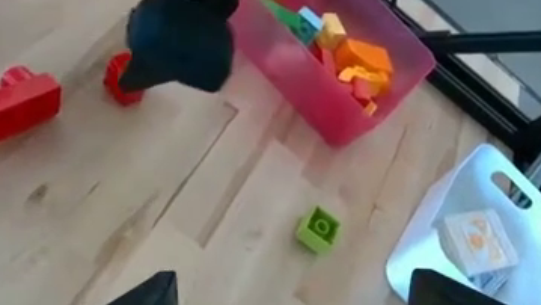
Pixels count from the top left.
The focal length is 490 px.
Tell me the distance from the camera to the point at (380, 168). approximately 56.5 cm
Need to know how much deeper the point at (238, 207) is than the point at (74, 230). approximately 8.4 cm
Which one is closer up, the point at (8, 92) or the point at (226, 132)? the point at (8, 92)
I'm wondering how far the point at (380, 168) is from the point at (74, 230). approximately 34.6 cm
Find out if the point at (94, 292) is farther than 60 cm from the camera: no
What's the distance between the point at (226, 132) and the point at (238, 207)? approximately 8.1 cm
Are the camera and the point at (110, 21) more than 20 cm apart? yes
